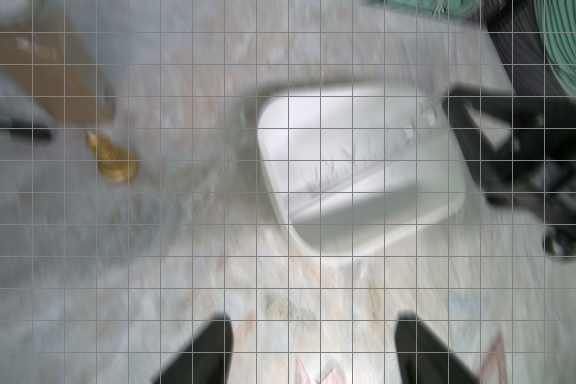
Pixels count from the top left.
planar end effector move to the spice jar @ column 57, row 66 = Left 0.173 m, up 0.092 m
